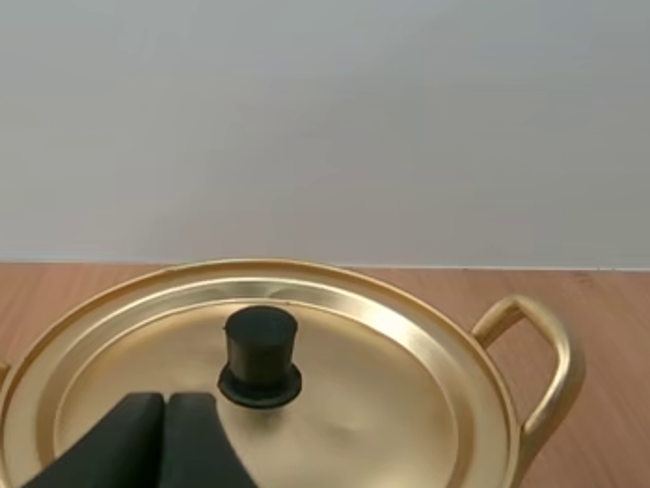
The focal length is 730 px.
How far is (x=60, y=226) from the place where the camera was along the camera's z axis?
42.9cm

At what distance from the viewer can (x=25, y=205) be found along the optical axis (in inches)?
16.53

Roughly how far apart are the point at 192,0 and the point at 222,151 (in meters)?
0.086

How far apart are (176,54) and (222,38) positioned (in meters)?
0.027

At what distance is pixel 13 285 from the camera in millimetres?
412

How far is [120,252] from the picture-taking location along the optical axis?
0.442m

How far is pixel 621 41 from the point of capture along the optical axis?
39.7 cm

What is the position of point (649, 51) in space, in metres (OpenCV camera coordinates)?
(0.170, -0.102, 0.401)

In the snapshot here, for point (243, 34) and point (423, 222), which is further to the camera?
point (423, 222)

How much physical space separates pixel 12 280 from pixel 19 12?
155 mm

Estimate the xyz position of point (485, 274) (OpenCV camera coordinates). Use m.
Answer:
(0.095, 0.019, 0.449)

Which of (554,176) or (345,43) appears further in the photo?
(554,176)

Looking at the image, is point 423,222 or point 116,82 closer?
point 116,82

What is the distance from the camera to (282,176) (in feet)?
1.387

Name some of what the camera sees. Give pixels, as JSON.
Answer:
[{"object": "lid", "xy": [384, 410]}]

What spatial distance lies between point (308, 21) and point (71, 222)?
18.5 cm

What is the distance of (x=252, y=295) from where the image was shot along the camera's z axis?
280mm

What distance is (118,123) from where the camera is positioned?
0.397m
